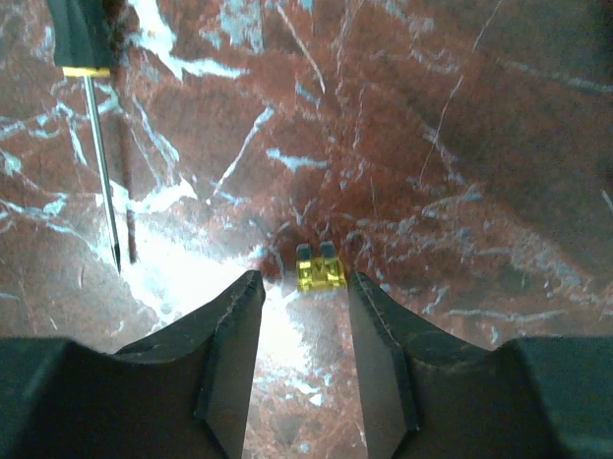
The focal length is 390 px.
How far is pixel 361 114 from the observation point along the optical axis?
132 millimetres

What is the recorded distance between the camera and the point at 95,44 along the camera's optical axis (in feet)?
0.405

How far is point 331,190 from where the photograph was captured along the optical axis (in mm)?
142

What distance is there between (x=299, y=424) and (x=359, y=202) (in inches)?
4.30

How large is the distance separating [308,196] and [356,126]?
3.0cm

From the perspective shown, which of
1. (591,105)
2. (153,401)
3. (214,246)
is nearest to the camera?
(153,401)

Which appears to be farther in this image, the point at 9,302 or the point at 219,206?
the point at 9,302

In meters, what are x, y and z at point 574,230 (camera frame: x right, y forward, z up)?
(0.095, 0.135, 0.000)

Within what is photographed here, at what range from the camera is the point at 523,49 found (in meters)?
0.120

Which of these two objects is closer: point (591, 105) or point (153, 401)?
point (153, 401)

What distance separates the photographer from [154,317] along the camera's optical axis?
16.9 centimetres

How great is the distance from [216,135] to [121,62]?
42mm

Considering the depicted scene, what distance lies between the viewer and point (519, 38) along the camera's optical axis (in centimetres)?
11.9

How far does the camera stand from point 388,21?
0.122 m

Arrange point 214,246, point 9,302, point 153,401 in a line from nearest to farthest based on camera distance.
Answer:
point 153,401 < point 214,246 < point 9,302

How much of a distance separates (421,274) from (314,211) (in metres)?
0.048

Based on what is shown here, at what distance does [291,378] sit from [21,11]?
0.573 ft

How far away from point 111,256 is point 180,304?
35mm

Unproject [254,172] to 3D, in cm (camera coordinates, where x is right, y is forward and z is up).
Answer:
(-1.9, 14.3, 2.1)

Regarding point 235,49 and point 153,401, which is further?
point 235,49

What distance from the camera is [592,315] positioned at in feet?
0.473

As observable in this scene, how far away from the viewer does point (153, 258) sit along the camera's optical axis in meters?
0.160

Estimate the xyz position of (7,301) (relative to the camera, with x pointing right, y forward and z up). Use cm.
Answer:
(-13.9, 17.7, -3.3)
